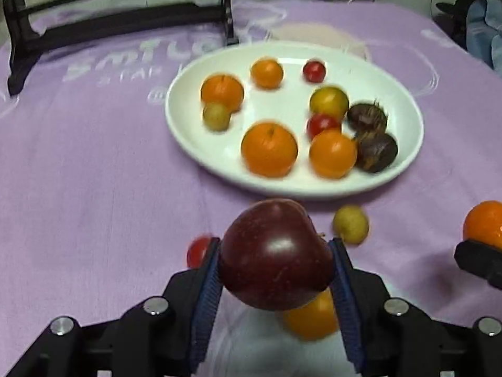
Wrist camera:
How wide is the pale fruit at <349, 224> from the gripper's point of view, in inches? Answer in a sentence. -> The real width of the pale fruit at <349, 224> is roughly 1.1in.
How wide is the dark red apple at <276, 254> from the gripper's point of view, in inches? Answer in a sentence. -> The real width of the dark red apple at <276, 254> is roughly 1.4in.
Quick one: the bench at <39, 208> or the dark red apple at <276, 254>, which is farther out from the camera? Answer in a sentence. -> Comparing how far the dark red apple at <276, 254> and the bench at <39, 208> are from the camera, the farther is the bench.
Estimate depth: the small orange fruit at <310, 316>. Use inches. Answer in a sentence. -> The small orange fruit at <310, 316> appears at a camera distance of 6.4in.
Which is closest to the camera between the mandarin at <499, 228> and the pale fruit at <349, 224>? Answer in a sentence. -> Comparing how far the mandarin at <499, 228> and the pale fruit at <349, 224> are from the camera, the nearer is the mandarin.
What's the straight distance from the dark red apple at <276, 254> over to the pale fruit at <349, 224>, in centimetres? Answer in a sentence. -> The real-world distance between the dark red apple at <276, 254> and the pale fruit at <349, 224> is approximately 14.3cm.
